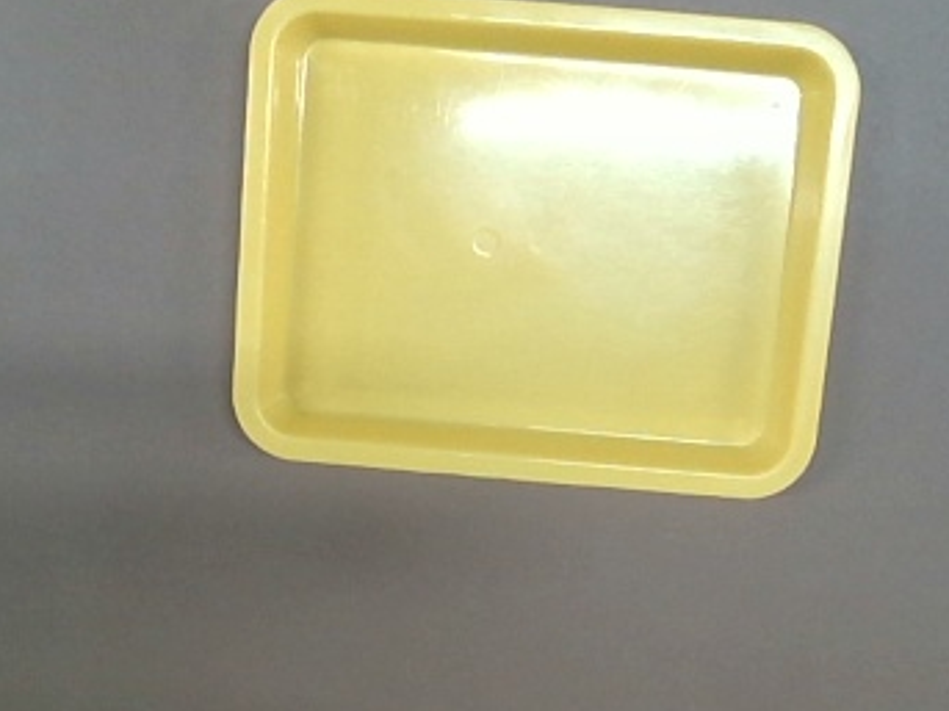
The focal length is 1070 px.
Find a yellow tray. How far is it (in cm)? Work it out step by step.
Position in the image: (543, 225)
Edge pixels: (246, 217), (836, 266)
Apparent size = √((836 - 246)² + (266 - 217)²) = 592 px
Real size ≈ 32.9 cm
Depth = focal length × real size / apparent size = 1070 × 32.9 / 592 = 59.5 cm
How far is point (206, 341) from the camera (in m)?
0.636
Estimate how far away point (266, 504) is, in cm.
64.8
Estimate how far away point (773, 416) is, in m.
0.622
